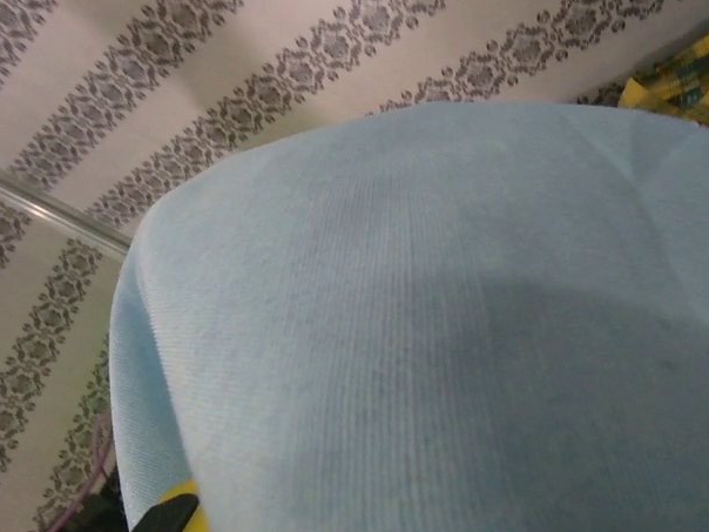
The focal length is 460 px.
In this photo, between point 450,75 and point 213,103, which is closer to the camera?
point 450,75

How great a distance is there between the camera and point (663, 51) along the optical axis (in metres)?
0.513

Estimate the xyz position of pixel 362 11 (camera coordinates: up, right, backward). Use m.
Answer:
(0.284, 0.009, -0.514)

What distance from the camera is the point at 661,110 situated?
476 mm

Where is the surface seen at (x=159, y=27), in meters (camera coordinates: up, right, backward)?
(0.289, -0.237, -0.556)

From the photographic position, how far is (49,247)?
0.845 meters

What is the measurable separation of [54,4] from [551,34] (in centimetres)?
58.0

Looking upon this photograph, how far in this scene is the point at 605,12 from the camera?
48.5 centimetres

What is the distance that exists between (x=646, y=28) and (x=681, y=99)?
0.296 ft

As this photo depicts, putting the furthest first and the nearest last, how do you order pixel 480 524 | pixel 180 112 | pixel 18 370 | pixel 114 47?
pixel 18 370
pixel 180 112
pixel 114 47
pixel 480 524

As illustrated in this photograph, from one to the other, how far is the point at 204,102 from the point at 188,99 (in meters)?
0.023

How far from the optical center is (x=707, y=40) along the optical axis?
473 millimetres

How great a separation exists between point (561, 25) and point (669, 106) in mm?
142

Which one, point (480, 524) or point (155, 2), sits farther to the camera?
point (155, 2)

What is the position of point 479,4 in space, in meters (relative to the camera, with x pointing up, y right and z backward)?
(0.281, 0.134, -0.492)

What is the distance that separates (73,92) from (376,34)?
439mm

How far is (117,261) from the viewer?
0.941 metres

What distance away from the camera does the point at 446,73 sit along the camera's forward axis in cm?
56.5

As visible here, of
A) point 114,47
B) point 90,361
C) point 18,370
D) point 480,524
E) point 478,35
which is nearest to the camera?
point 480,524

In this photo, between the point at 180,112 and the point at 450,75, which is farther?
the point at 180,112

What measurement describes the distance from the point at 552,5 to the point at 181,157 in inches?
21.94

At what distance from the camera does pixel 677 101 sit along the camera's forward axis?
472 millimetres

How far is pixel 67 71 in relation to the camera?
62.3 cm
